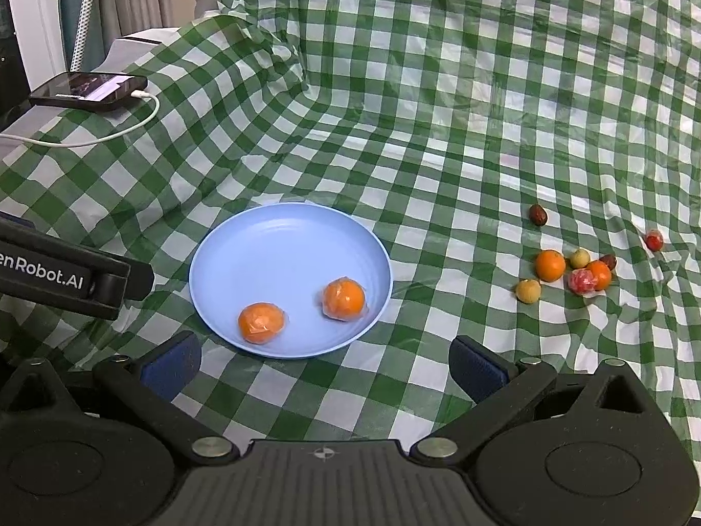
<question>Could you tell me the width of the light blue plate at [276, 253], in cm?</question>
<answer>Approx. 20.0 cm.</answer>
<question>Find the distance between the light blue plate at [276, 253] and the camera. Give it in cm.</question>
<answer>Approx. 41.6 cm.</answer>
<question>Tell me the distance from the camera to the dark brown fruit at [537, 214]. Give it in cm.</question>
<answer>Approx. 46.0 cm.</answer>
